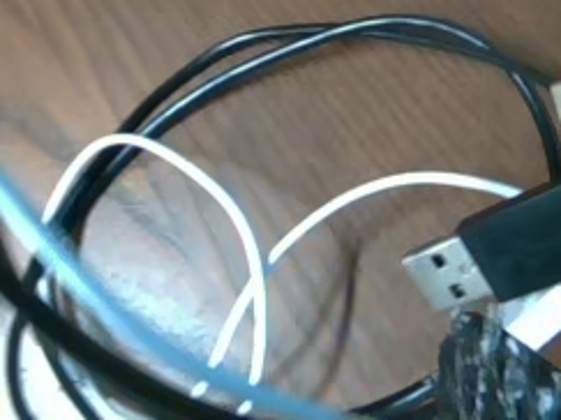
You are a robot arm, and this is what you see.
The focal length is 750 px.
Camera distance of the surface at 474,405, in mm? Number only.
84
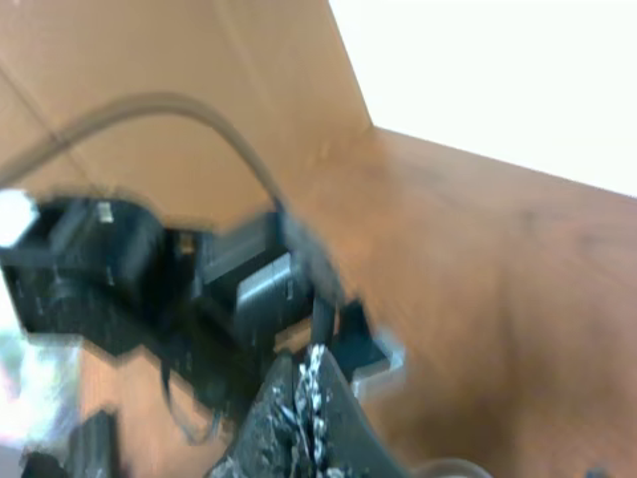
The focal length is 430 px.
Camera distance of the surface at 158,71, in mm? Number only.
793
